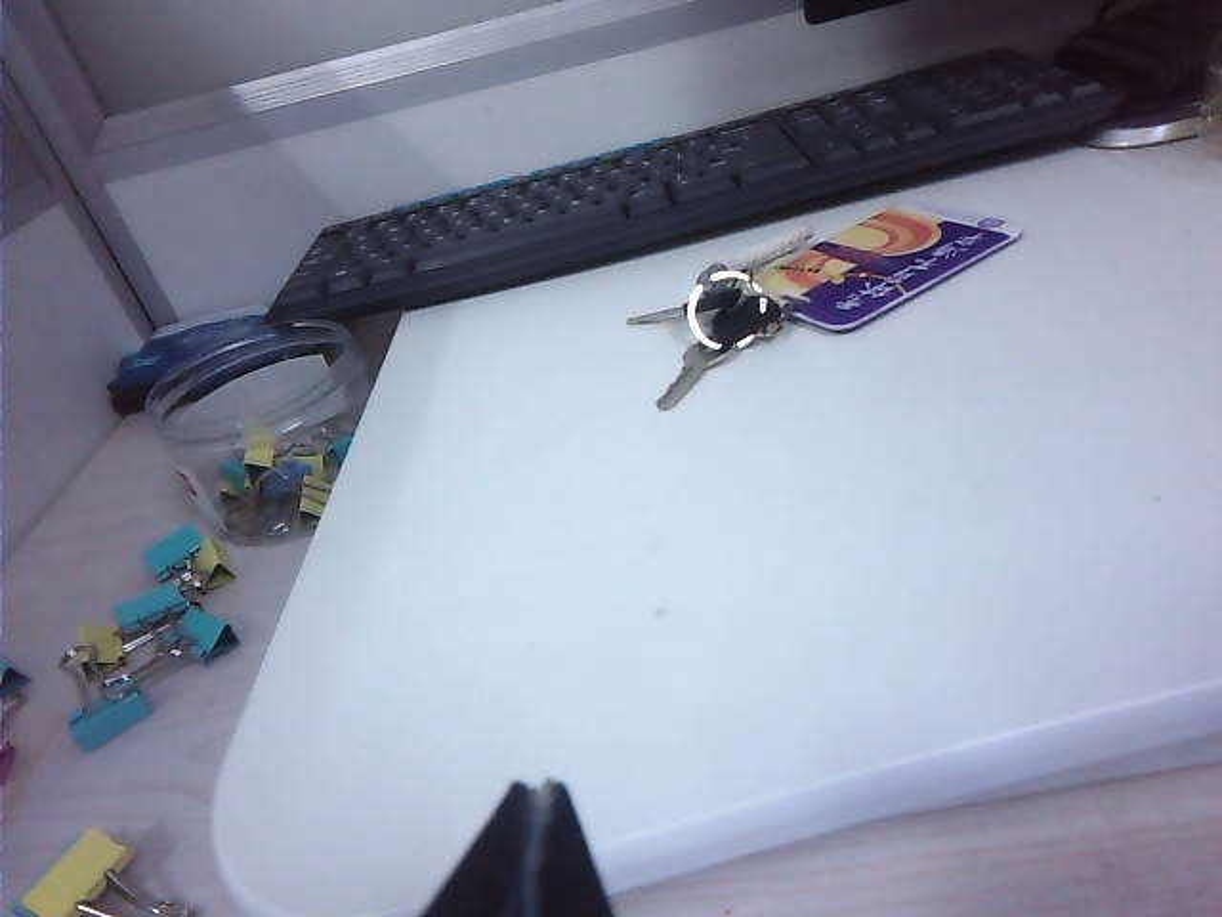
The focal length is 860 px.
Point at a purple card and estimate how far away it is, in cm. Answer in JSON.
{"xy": [898, 266], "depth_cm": 36.5}
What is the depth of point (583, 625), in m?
0.24
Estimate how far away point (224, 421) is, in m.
0.39
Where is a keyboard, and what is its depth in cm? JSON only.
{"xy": [669, 182], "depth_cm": 45.8}
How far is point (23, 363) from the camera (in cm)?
48.1
